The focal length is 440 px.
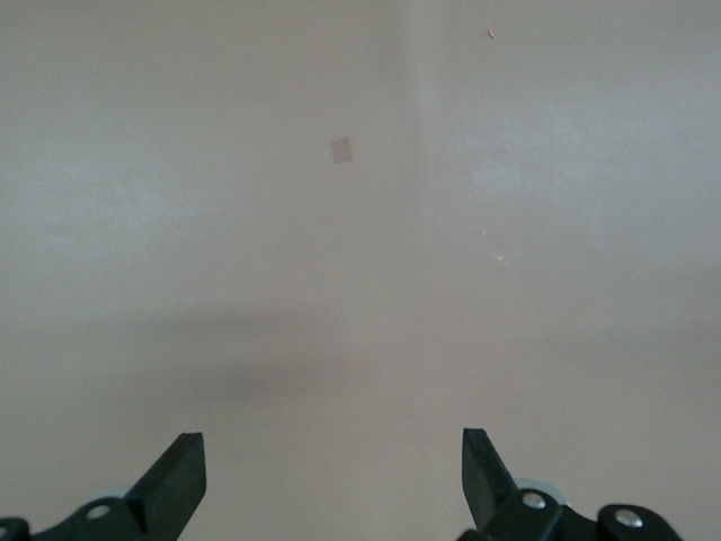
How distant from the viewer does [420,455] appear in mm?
598

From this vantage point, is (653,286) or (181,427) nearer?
(653,286)

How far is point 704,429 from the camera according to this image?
58.4cm

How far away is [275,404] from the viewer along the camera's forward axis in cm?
59.4

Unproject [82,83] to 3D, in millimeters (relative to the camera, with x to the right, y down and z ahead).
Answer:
(-357, -243, 549)

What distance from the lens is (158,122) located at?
1.813 feet

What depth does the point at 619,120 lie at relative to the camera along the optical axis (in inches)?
21.23

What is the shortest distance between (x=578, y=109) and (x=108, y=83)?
592 millimetres

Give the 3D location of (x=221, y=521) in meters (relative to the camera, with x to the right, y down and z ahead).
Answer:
(-0.203, 0.349, 0.615)

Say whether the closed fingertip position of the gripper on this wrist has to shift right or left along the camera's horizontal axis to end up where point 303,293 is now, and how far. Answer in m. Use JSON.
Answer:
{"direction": "left", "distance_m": 0.069}

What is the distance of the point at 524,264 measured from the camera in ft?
1.849

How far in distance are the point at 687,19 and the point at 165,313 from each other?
750mm

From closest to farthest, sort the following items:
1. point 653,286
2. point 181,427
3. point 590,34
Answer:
point 590,34
point 653,286
point 181,427

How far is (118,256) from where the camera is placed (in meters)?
0.574

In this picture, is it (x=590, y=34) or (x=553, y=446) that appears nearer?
(x=590, y=34)

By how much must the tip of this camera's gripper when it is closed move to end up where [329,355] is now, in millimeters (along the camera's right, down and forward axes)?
(-36, 45, 420)

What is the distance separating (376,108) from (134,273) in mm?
382

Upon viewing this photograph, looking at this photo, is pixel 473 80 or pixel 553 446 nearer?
pixel 473 80

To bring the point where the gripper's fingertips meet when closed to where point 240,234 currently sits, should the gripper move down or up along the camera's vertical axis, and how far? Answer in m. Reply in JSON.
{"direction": "up", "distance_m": 0.115}

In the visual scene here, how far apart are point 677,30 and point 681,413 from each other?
1.596 ft

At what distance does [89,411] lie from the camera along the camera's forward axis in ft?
1.970

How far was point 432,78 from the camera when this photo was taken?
1.768 ft

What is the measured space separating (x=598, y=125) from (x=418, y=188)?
237mm

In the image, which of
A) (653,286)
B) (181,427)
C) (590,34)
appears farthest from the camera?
(181,427)

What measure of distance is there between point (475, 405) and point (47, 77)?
69.8 centimetres

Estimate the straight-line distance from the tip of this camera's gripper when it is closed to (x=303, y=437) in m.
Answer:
0.469

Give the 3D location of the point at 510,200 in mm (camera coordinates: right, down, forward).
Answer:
(187, -96, 554)
